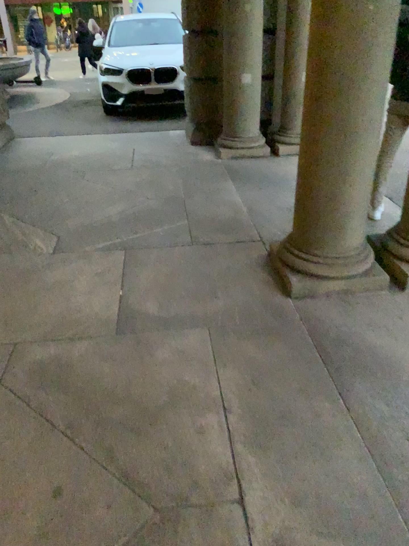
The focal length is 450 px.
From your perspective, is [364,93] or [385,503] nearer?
[385,503]

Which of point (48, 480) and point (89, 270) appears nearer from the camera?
point (48, 480)

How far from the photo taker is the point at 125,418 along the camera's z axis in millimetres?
1856

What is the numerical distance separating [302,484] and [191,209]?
8.63ft

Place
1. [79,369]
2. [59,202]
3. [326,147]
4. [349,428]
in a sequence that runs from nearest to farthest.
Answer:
[349,428] → [79,369] → [326,147] → [59,202]

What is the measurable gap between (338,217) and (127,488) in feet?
5.72

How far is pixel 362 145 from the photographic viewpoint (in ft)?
7.59

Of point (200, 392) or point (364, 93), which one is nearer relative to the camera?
point (200, 392)

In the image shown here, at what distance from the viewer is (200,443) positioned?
5.71 ft

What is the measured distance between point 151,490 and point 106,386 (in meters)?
0.57

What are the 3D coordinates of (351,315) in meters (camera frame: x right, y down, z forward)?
(0.81, 0.26, 2.47)

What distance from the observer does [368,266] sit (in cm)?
273

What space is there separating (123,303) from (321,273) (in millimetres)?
1162

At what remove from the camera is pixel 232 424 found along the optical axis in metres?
1.82

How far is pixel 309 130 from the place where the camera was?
2.37 m

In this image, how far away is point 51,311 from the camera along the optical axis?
2.55 metres

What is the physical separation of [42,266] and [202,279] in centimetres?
107

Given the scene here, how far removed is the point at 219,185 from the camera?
14.3 feet

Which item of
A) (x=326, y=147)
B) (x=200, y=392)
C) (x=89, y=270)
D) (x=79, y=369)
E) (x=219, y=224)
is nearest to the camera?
(x=200, y=392)

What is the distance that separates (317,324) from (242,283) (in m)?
0.56

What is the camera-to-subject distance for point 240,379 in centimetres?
205

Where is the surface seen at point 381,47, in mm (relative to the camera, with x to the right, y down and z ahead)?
(821, -1016, 2096)

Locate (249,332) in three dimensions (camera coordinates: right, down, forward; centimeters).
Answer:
(24, 34, 235)
